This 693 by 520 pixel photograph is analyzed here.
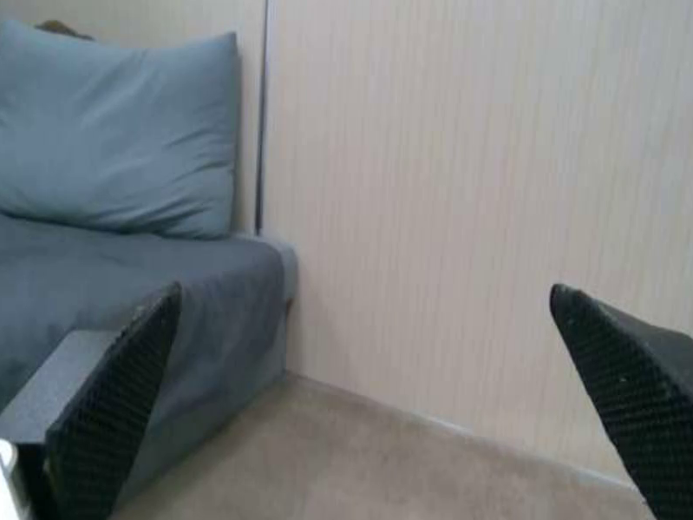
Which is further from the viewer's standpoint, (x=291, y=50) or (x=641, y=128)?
(x=291, y=50)

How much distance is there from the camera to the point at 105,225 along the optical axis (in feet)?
3.355

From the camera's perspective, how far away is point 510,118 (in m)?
0.933

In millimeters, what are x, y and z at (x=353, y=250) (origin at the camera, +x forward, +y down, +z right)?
(1114, -18, 18)

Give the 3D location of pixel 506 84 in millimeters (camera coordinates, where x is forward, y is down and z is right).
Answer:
(927, -280, 342)

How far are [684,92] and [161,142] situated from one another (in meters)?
1.133

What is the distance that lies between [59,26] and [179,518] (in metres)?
1.208

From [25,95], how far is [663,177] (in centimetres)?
148.3

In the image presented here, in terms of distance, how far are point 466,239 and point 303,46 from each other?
554 millimetres

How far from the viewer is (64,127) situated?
41.80 inches

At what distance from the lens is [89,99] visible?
108.4 centimetres

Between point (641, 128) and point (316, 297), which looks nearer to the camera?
point (641, 128)

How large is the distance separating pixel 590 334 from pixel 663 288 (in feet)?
3.078

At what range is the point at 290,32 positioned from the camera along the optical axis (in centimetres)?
111.6

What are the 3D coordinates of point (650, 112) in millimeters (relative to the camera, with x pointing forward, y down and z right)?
(832, -210, 578)

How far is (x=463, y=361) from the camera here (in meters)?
1.034

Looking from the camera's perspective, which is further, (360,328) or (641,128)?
(360,328)

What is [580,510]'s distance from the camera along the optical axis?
85.9cm

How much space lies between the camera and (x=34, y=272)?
68.3 cm

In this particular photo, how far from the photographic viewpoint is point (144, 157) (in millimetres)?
1065

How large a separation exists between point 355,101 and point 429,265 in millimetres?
356
